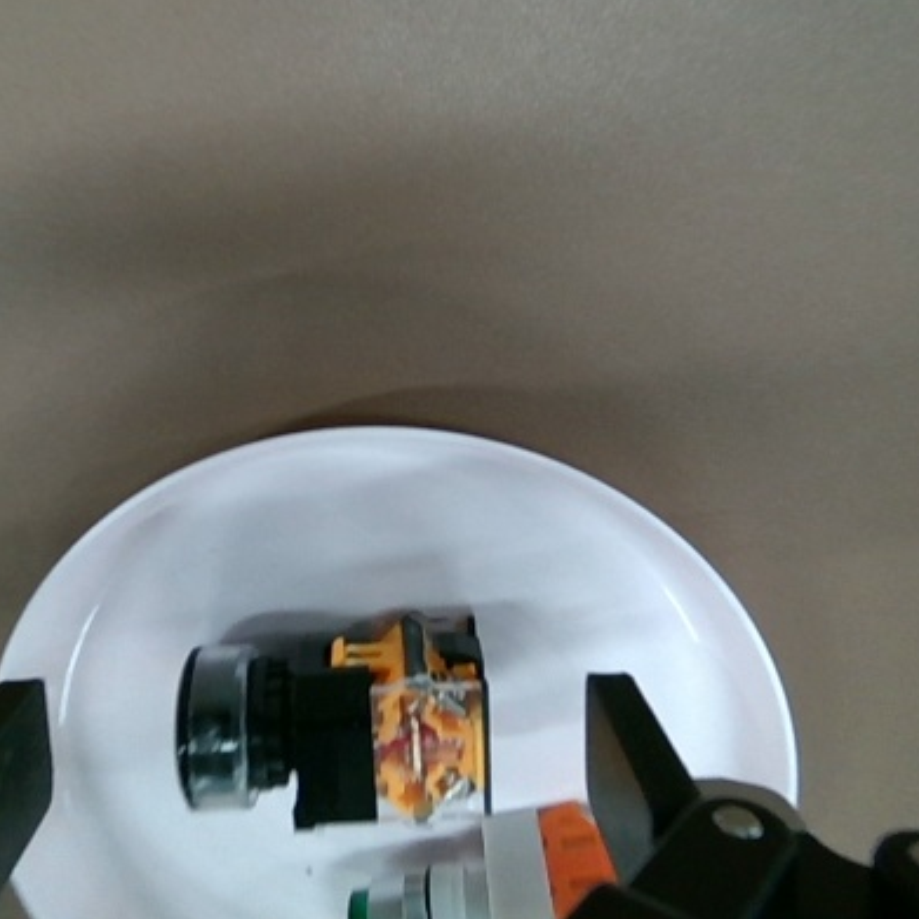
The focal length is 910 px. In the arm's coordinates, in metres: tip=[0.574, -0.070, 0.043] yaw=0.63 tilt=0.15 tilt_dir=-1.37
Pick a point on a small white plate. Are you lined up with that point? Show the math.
Small white plate: at (341, 522)
Spot straight below the gripper: (340, 567)
Gap right in the image ≈ 0.000 m
Gap up in the image ≈ 0.011 m
Image right, in the arm's axes = (cos(yaw), sin(yaw)) = (cos(0.63), sin(0.63)) = (0.808, 0.589)
Image up, in the arm's axes = (-sin(yaw), cos(yaw)) = (-0.589, 0.808)
Move = gap right × image right + gap up × image up = 0.000 × (0.808, 0.589) + 0.011 × (-0.589, 0.808) = (-0.006, 0.009) m
Goal = tip + move = (0.574, -0.070) + (-0.006, 0.009) = (0.568, -0.061) m
Distance to move = √((-0.006)² + 0.009²) = 0.011 m
Lined up (within 0.02 m)? 0.011 < 0.02, so yes
